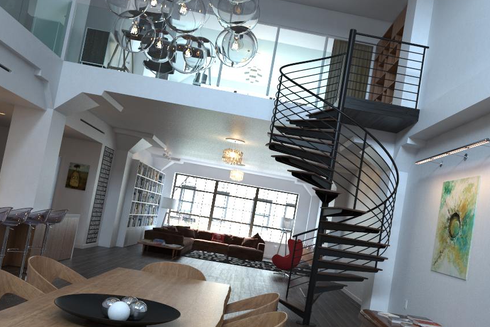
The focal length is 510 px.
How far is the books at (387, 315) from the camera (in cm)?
617.9
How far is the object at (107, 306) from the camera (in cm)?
247.4
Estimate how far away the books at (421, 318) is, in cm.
625.0
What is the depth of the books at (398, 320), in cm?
586.5
